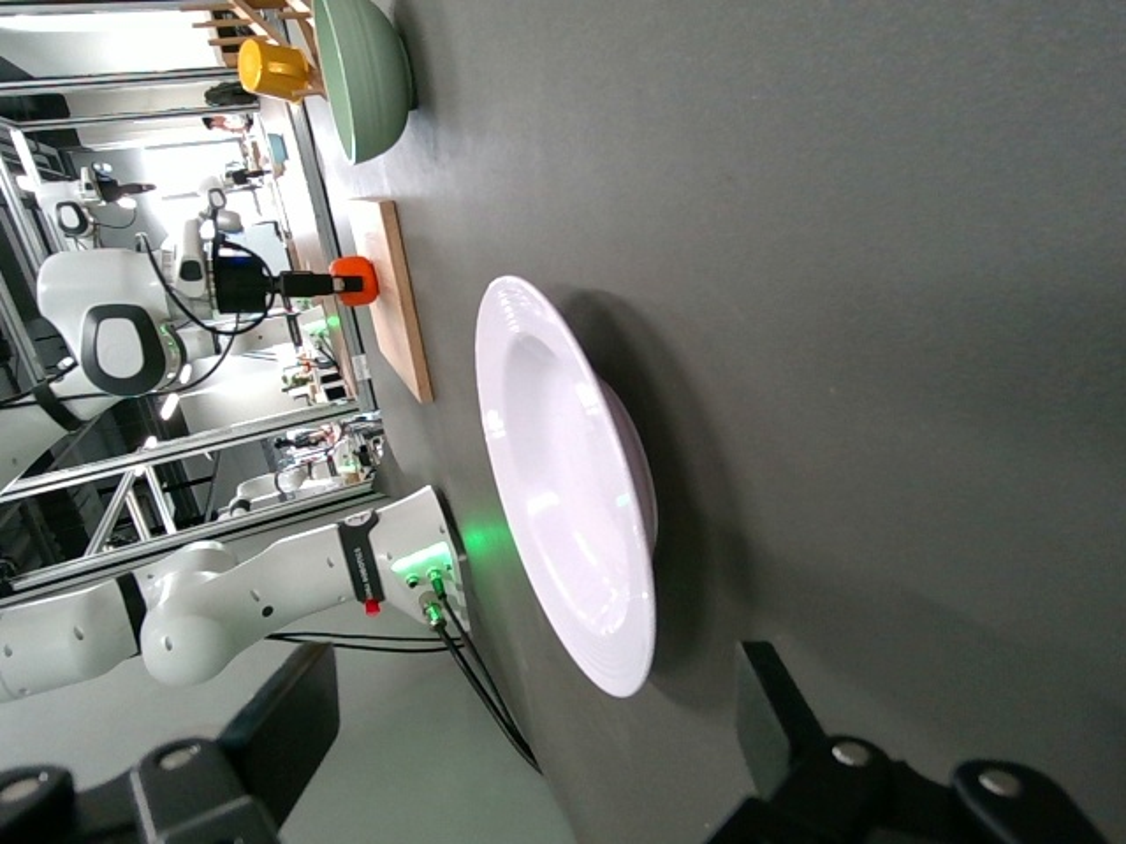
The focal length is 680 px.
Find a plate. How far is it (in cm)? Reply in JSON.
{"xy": [563, 510], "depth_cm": 40.2}
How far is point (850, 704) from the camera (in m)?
0.22
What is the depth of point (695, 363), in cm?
25.2
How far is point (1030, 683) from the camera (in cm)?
15.4
